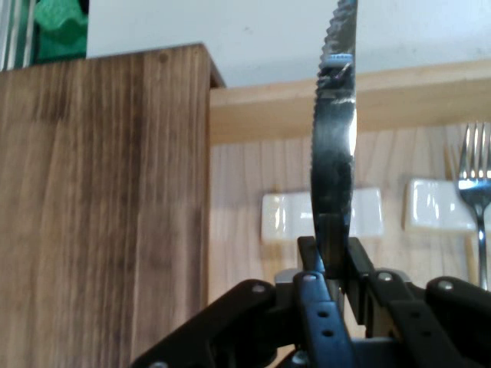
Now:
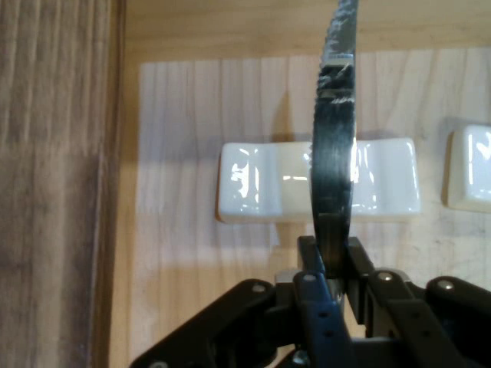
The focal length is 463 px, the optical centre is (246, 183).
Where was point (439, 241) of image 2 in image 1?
[401, 252]
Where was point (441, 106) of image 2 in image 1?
[400, 167]
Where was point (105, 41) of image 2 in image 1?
[202, 151]
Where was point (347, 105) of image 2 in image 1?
moved
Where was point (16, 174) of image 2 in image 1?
[161, 219]
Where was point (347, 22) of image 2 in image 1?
moved
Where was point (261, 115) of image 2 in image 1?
[286, 176]
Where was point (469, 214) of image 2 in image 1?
[419, 235]
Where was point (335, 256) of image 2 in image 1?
moved
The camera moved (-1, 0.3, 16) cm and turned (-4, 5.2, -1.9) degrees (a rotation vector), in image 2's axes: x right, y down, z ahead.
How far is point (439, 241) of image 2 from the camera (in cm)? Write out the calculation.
In image 1: (401, 252)
Lens distortion: small
Corrected for the turn = (401, 252) rotated by (4, -5.2, 1.9) degrees = (353, 222)
Parallax in x = 353 − 439 = -86 px
Pixels from centre = 353 − 246 = 107 px
Depth = (focal length × move right − pixels from centre × move ahead) / parallax = (463 × (-1) − 107 × 16) / (-86) = (-463 − 1712) / (-86) = -2175 / (-86) = 25.3 cm
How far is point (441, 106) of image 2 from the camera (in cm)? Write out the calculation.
In image 1: (400, 167)
Lens distortion: small
Corrected for the turn = (400, 167) rotated by (4, -5.2, 1.9) degrees = (356, 140)
Parallax in x = 356 − 441 = -85 px
Pixels from centre = 356 − 246 = 110 px
Depth = (focal length × move right − pixels from centre × move ahead) / parallax = (463 × (-1) − 110 × 16) / (-85) = (-463 − 1760) / (-85) = -2223 / (-85) = 26.2 cm
